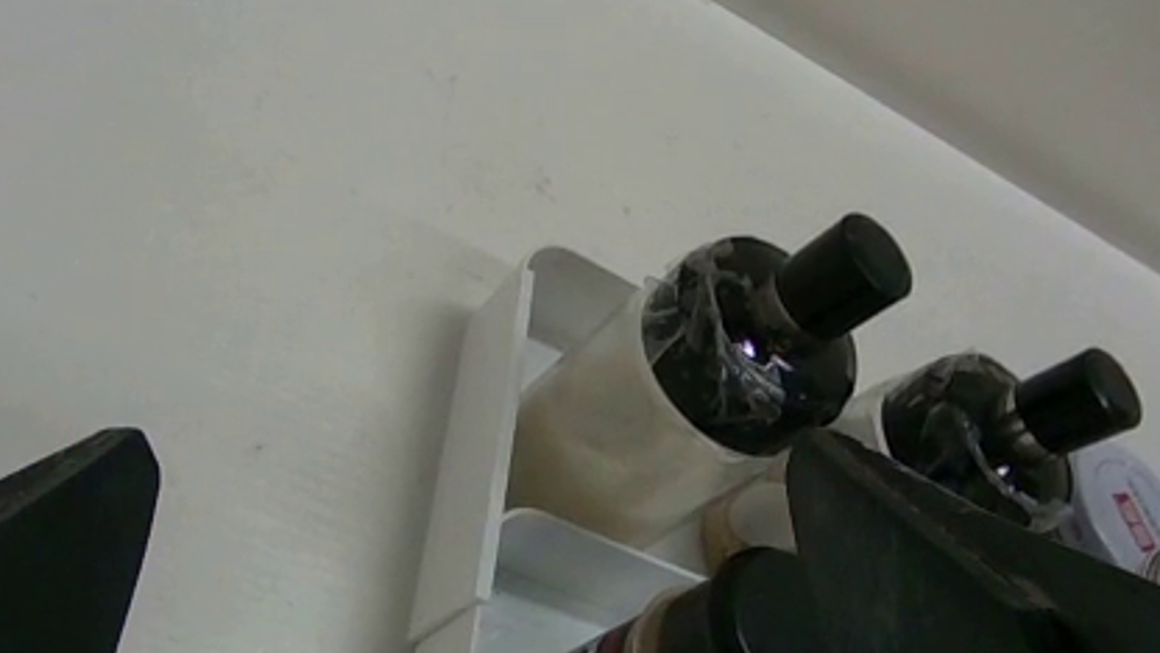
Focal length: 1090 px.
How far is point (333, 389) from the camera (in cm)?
34.3
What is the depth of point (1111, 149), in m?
0.70
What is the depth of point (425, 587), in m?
0.31
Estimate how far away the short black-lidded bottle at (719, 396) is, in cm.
29.0
